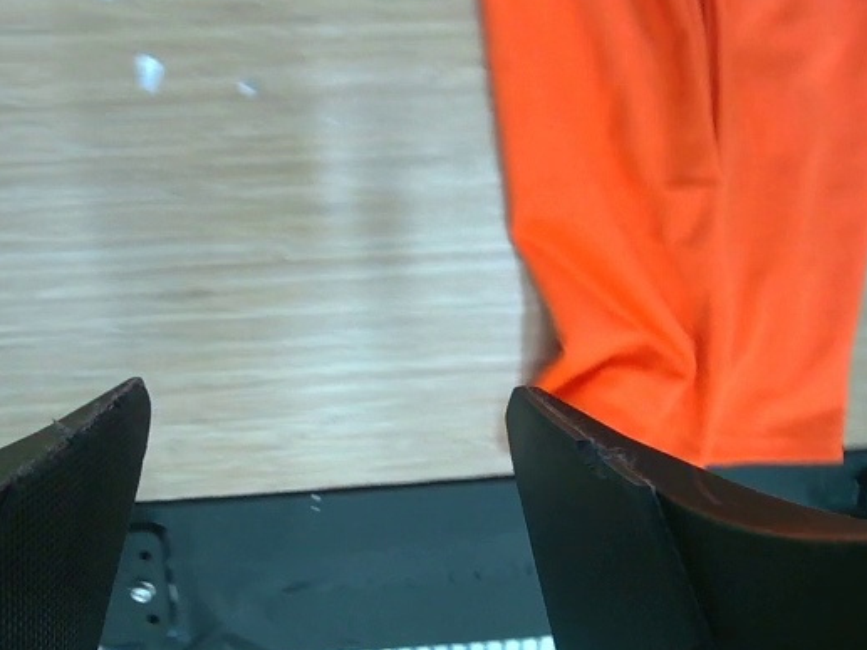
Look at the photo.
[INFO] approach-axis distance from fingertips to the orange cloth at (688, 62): 22.3 cm
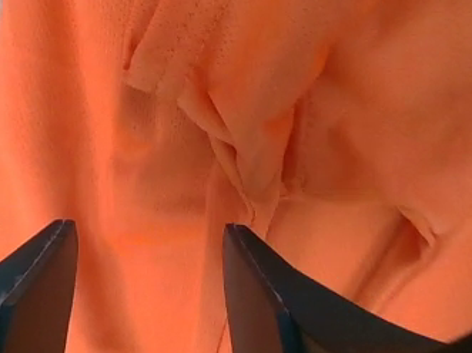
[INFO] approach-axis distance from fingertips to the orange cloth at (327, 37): 2.9 cm
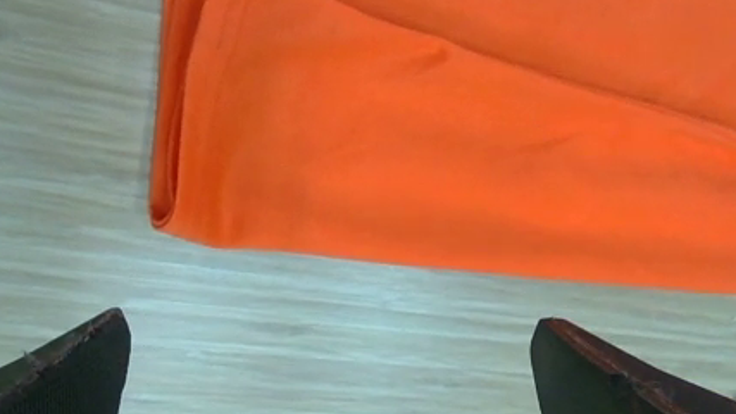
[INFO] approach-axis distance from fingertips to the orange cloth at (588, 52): 21.0 cm
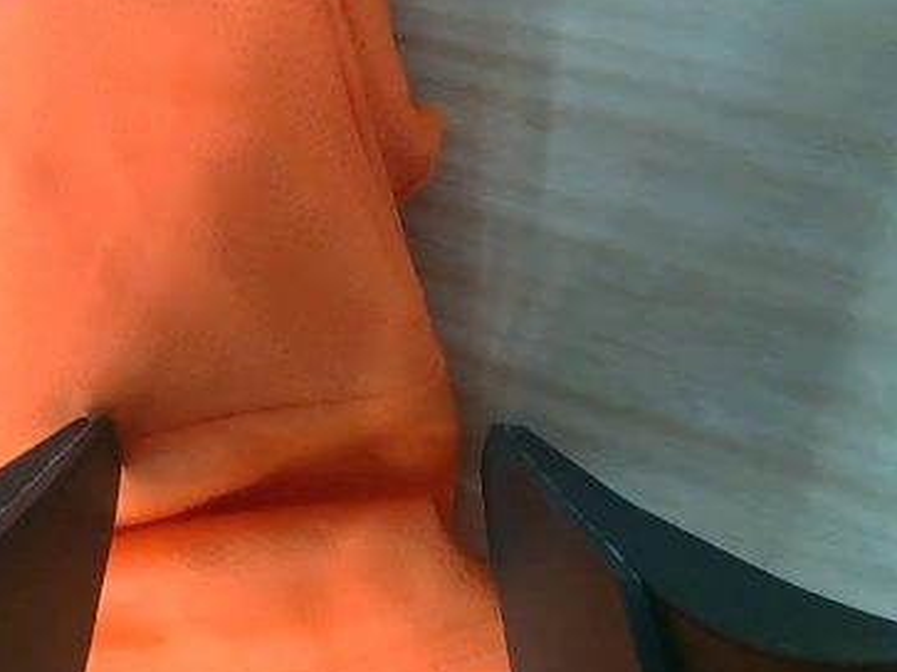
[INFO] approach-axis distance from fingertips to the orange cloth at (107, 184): 1.8 cm
